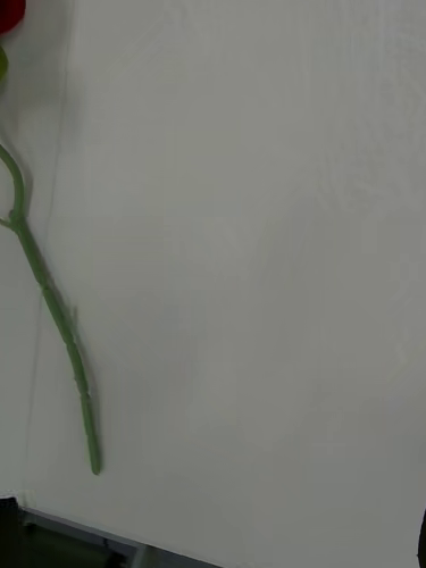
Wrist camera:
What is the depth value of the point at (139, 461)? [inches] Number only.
10.9
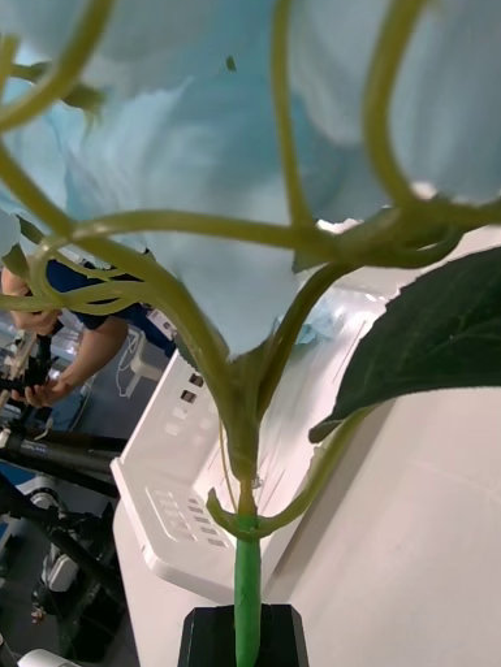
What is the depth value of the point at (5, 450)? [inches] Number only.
45.3
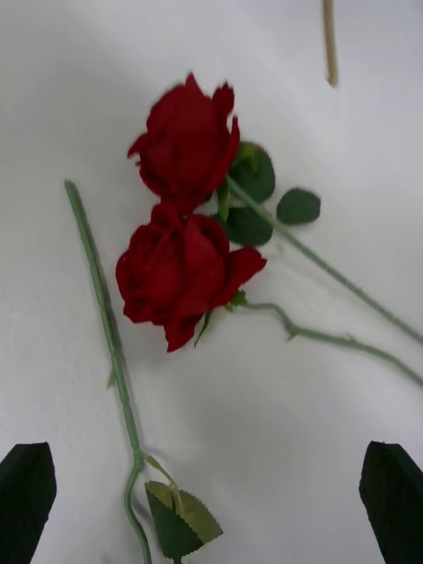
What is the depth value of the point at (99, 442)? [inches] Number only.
9.0
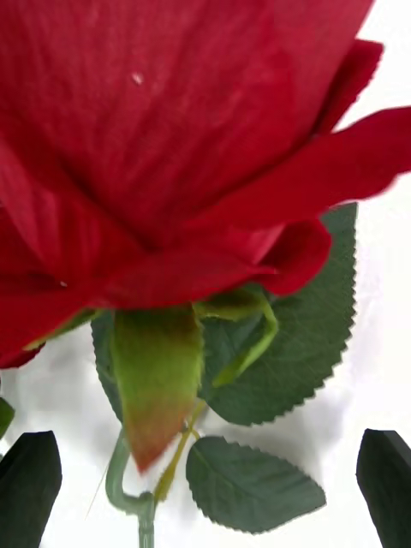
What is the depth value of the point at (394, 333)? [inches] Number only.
4.1
